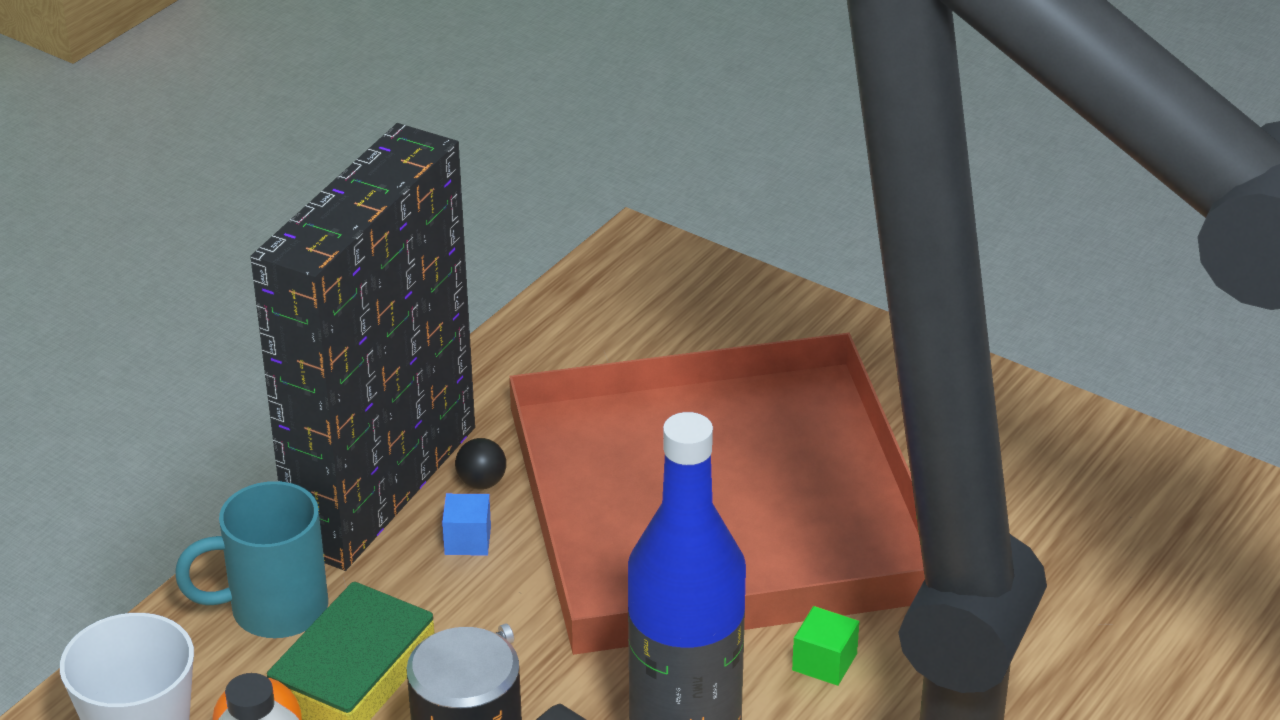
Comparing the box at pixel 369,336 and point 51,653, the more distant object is point 51,653.
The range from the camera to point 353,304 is 1.79 m.
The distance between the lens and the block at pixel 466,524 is 1.89 m.
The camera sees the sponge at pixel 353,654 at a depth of 1.78 m.
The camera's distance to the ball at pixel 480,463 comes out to 1.95 m.
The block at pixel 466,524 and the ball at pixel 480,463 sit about 0.07 m from each other.
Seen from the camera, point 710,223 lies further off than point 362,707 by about 2.00 m.
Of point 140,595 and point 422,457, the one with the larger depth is point 140,595.
